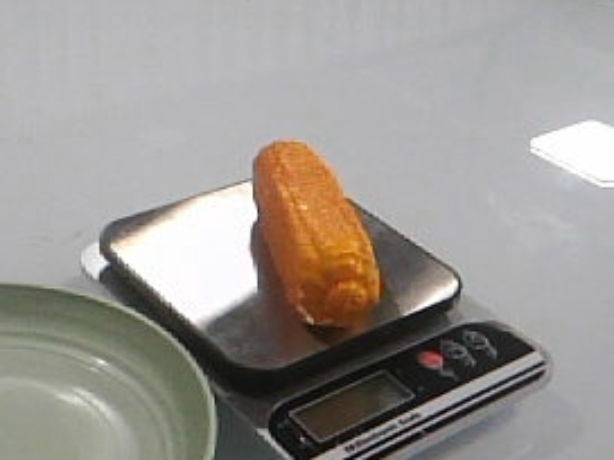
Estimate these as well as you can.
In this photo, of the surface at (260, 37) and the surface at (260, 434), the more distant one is the surface at (260, 37).
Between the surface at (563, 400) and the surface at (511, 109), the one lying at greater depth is the surface at (511, 109).
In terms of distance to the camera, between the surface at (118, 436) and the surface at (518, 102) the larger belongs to the surface at (518, 102).
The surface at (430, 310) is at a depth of 52.4 centimetres.
